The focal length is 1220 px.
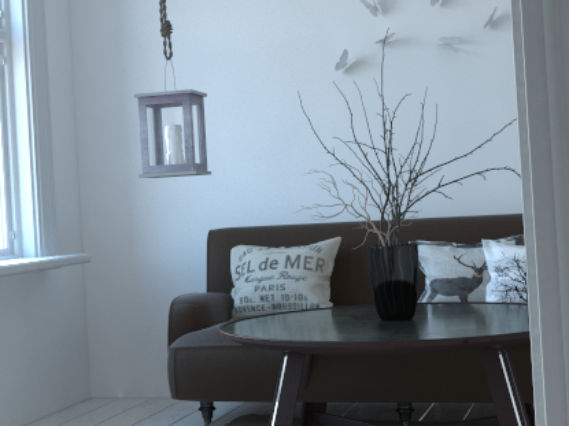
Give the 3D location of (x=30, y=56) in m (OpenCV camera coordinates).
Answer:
(-1.17, -0.72, 5.53)

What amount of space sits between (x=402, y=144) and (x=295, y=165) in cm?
52

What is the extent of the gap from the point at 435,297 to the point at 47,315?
5.99ft

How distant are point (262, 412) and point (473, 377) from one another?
3.90ft

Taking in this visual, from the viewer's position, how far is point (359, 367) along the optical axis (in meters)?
4.78

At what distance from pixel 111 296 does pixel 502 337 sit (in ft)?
8.99

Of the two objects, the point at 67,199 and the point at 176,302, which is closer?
the point at 176,302

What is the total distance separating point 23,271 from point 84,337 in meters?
1.17

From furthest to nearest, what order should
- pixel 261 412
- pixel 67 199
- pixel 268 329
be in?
1. pixel 67 199
2. pixel 261 412
3. pixel 268 329

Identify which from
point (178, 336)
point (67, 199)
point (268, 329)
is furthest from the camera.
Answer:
point (67, 199)

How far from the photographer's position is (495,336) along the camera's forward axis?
3823mm

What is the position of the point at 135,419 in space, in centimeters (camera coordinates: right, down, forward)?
(-67, 93, 545)

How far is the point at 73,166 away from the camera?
19.9 feet

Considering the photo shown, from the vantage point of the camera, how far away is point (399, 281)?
172 inches

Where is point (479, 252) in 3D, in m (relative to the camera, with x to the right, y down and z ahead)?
(0.80, 0.16, 5.17)

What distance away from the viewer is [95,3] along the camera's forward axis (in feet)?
19.9

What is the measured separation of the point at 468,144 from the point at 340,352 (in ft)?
6.64

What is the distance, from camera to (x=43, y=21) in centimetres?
567

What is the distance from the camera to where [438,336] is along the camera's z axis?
3.89m

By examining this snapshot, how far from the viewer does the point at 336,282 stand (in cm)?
551

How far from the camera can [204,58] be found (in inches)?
234

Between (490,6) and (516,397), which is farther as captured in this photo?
(490,6)
